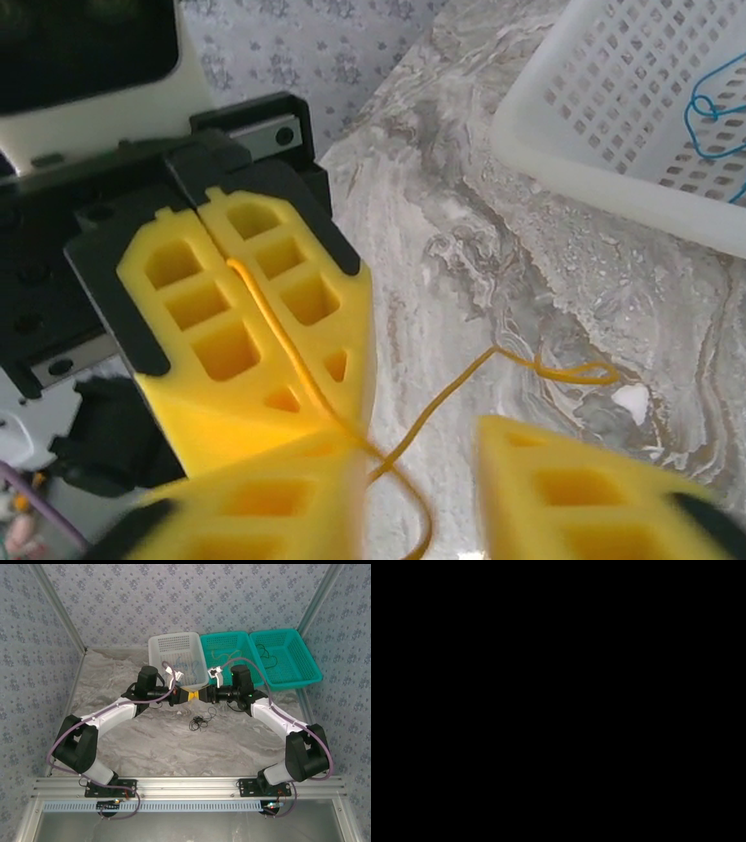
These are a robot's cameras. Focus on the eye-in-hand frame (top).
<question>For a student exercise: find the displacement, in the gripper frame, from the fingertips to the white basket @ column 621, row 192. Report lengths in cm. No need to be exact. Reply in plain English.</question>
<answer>Relative to the gripper's fingertips, the white basket @ column 621, row 192 is positioned 8 cm to the right, 1 cm up and 13 cm forward.</answer>
